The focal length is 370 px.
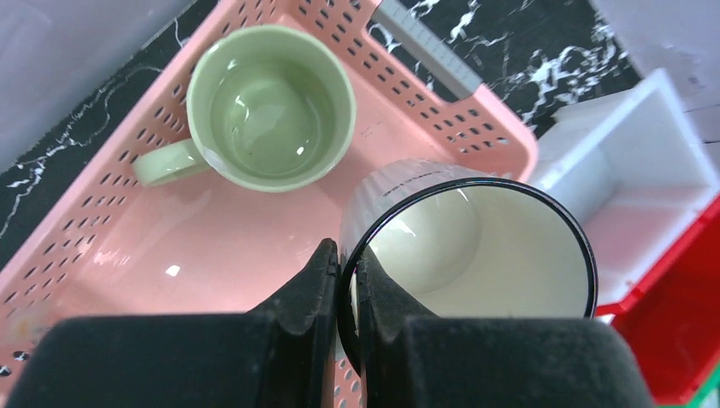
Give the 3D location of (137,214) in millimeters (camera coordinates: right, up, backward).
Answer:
(-151, -5, -255)

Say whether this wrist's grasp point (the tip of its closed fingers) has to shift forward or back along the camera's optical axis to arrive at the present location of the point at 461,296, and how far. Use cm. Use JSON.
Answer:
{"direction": "forward", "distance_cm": 2.4}

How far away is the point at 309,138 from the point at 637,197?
311 mm

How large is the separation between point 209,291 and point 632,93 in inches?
13.78

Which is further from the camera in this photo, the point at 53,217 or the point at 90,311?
the point at 90,311

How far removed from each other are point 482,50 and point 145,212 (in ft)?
1.00

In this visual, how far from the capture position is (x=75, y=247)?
0.713 feet

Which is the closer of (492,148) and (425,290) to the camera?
(425,290)

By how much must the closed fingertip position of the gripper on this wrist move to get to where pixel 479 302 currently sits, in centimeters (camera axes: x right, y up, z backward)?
(5.9, -2.5, -1.6)

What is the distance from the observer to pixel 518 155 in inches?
9.79

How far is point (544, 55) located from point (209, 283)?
1.167 ft

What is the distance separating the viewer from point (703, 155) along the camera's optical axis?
0.978ft

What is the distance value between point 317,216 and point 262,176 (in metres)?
0.05

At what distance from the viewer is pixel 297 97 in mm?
273

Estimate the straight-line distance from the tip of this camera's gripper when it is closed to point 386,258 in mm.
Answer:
39

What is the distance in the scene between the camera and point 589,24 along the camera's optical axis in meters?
0.35

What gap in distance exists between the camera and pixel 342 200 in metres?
0.29

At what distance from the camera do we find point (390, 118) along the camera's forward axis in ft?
0.99

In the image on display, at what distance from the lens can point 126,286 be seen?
10.09 inches

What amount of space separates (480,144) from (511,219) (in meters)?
0.14

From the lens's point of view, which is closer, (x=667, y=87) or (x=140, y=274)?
(x=140, y=274)

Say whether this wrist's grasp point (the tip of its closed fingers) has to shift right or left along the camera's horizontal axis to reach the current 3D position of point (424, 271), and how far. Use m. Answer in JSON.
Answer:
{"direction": "right", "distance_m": 0.038}

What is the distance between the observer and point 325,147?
9.55 inches

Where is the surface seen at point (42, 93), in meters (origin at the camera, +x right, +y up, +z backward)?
(-0.194, 0.071, -0.226)

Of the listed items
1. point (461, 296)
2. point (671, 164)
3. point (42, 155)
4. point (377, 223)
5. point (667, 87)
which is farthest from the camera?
point (671, 164)

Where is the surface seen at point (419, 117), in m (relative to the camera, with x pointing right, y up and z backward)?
(0.053, 0.072, -0.294)

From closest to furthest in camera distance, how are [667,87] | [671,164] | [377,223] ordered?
[377,223], [667,87], [671,164]
